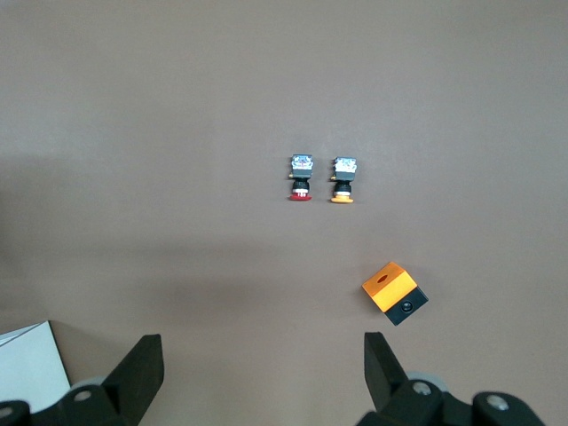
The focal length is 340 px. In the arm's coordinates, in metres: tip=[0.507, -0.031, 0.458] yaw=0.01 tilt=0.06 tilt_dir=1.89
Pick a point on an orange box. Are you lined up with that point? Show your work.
Orange box: at (395, 291)
Where the gripper would land: (282, 232)
Offset right in the picture ≈ 0.182 m
Offset up in the picture ≈ -0.091 m
Picture right, in the arm's axes = (cos(yaw), sin(yaw)) = (cos(0.01), sin(0.01)) = (1.000, 0.010)
Picture up, in the arm's axes = (-sin(yaw), cos(yaw)) = (-0.010, 1.000)
Move = offset right * picture right + offset up * picture up = 0.182 * (1.000, 0.010) + (-0.091) * (-0.010, 1.000) = (0.183, -0.089) m
New position = tip + move = (0.507, -0.031) + (0.183, -0.089) = (0.690, -0.120) m
Length of the move = sqrt(0.183^2 + (-0.089)^2) = 0.203 m
Lined up (within 0.02 m)? 0.203 >= 0.02, so no
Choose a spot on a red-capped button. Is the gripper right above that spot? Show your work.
Red-capped button: at (302, 177)
Where the gripper would land: (282, 232)
Offset right in the picture ≈ 0.035 m
Offset up in the picture ≈ 0.096 m
Picture right, in the arm's axes = (cos(yaw), sin(yaw)) = (cos(0.01), sin(0.01)) = (1.000, 0.010)
Picture up, in the arm's axes = (-sin(yaw), cos(yaw)) = (-0.010, 1.000)
Move = offset right * picture right + offset up * picture up = 0.035 * (1.000, 0.010) + 0.096 * (-0.010, 1.000) = (0.034, 0.096) m
New position = tip + move = (0.507, -0.031) + (0.034, 0.096) = (0.541, 0.065) m
Length of the move = sqrt(0.034^2 + 0.096^2) = 0.102 m
Lined up (within 0.02 m)? 0.102 >= 0.02, so no
